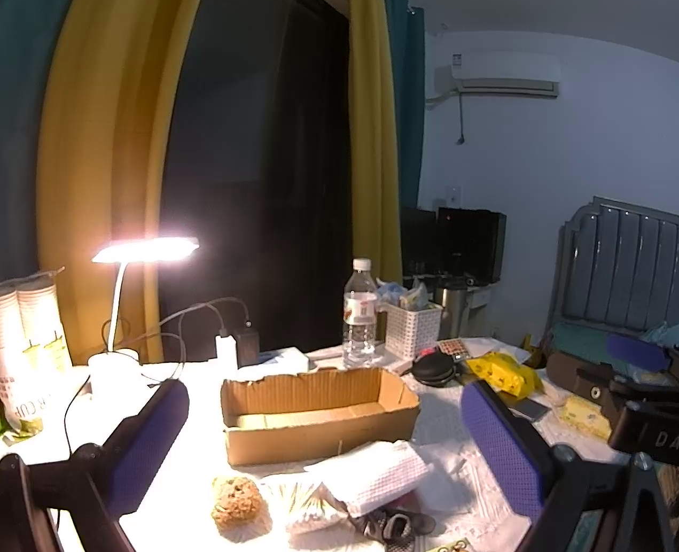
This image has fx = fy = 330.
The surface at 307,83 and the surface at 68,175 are 1.05 m apart.
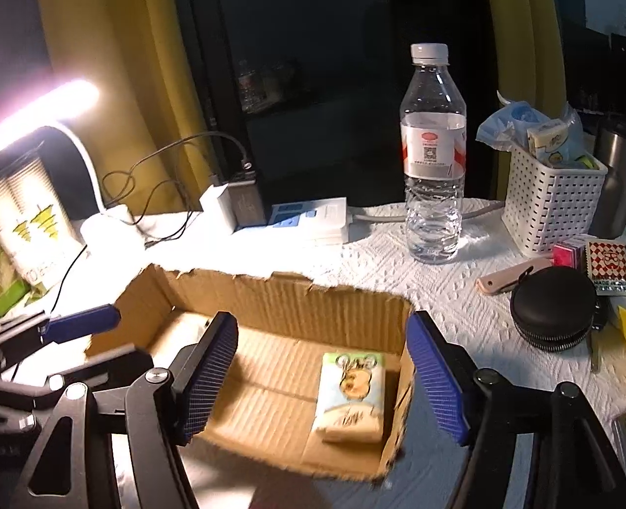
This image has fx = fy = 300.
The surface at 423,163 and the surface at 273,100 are 0.59 m apart.
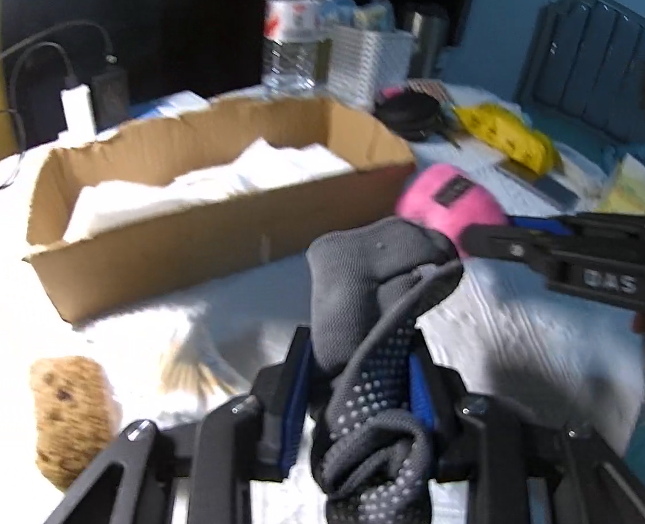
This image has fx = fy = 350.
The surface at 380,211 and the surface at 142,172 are 0.20 m apart.
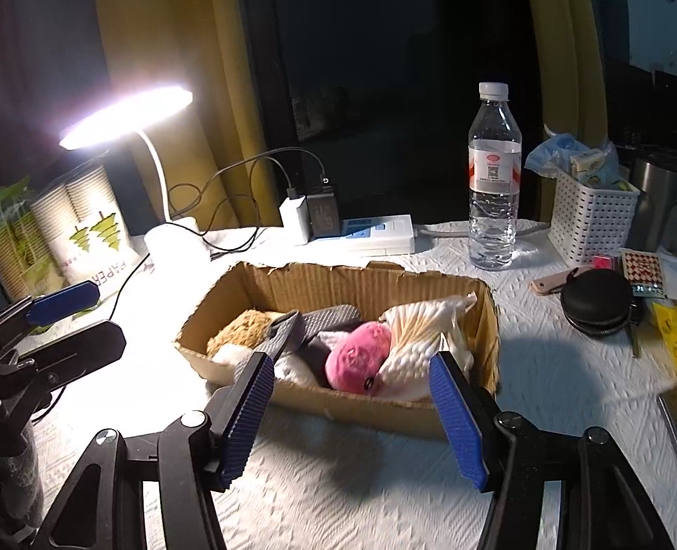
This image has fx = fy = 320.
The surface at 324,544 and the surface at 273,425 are 0.11 m apart.
